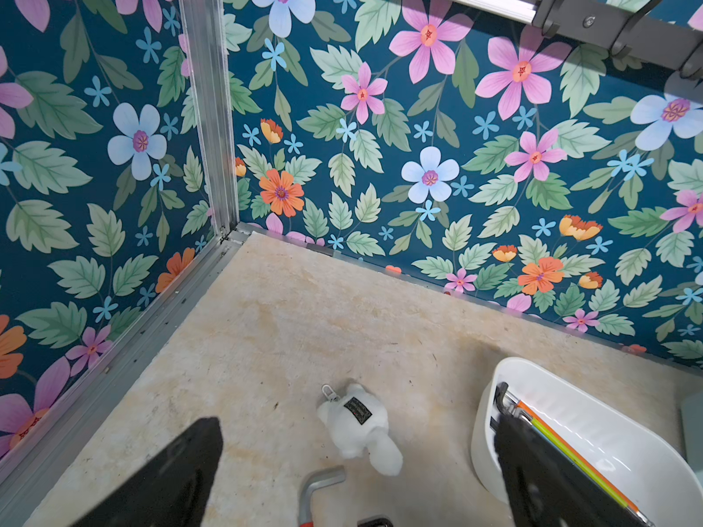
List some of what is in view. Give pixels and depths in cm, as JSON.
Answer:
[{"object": "small white plush toy", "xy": [358, 429], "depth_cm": 32.0}, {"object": "white storage box", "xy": [486, 437], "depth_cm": 32.1}]

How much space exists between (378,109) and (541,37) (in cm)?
21.1

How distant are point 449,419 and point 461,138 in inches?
14.55

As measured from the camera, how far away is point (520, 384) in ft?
1.324

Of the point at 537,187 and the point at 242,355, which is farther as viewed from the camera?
the point at 537,187

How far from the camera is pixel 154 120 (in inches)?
15.64

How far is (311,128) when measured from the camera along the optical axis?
46.9 centimetres

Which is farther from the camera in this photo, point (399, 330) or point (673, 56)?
point (399, 330)

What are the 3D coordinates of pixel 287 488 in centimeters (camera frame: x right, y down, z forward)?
(-6.6, 21.9, 30.8)

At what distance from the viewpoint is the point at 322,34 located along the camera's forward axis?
1.294ft

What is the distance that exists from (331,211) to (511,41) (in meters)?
0.346

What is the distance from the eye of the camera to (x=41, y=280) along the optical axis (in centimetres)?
32.1

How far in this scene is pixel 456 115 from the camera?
407 mm

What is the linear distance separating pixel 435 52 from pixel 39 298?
1.715 ft

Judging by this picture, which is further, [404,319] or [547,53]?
[404,319]

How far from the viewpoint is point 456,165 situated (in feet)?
1.463

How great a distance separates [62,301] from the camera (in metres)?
0.346

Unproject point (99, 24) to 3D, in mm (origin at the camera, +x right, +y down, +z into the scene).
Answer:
(-250, -224, 306)
